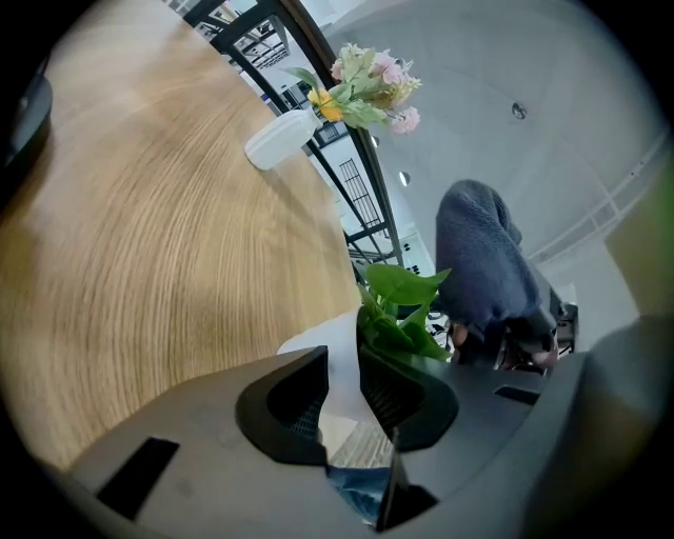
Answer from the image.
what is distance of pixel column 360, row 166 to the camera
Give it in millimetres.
Its depth is about 6716 millimetres.

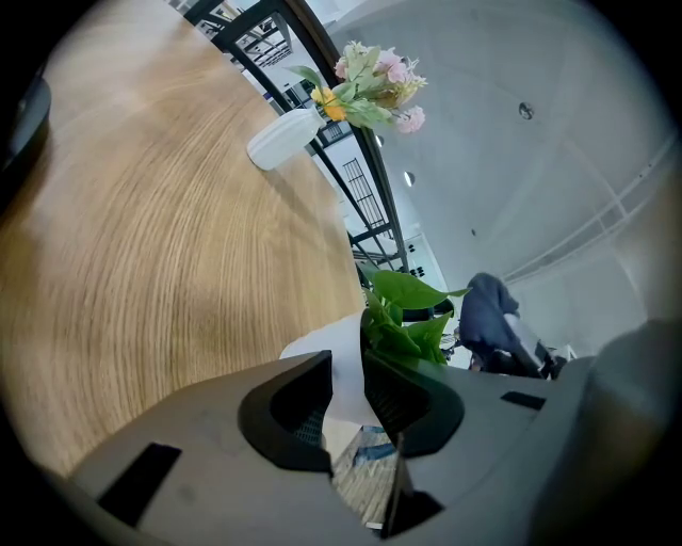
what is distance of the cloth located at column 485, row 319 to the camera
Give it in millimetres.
Its depth is about 130 millimetres.

